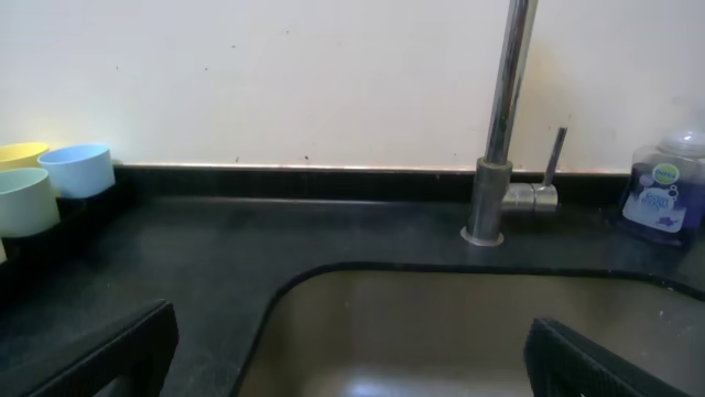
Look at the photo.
The camera sees the faucet at (501, 165) at a depth of 0.389 m.
Measured from the camera, the spot at (198, 93) is 0.482 m away.
The depth of the spot at (619, 42) is 0.439 m.
